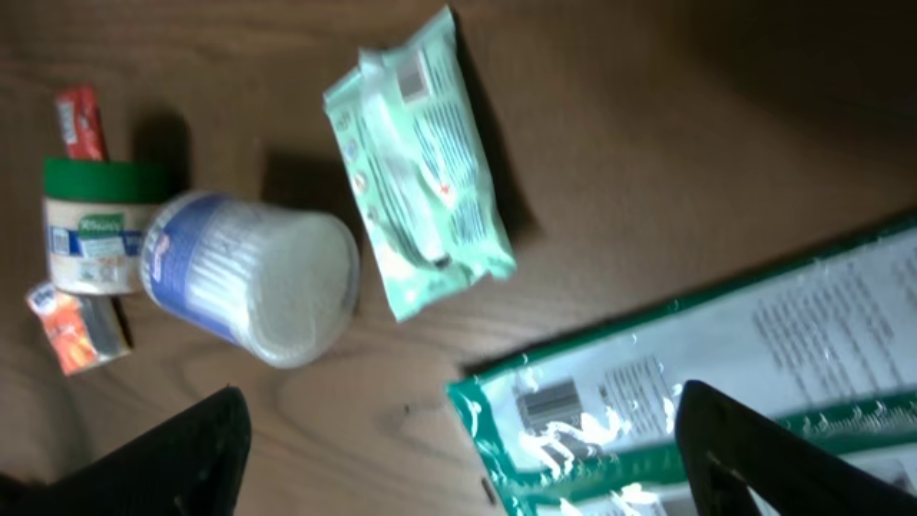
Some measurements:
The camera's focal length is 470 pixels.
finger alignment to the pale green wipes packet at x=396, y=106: 0.029 metres to the left, then 0.044 metres up
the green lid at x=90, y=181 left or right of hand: left
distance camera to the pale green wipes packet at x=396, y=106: 0.223 metres
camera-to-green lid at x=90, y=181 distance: 0.275 metres
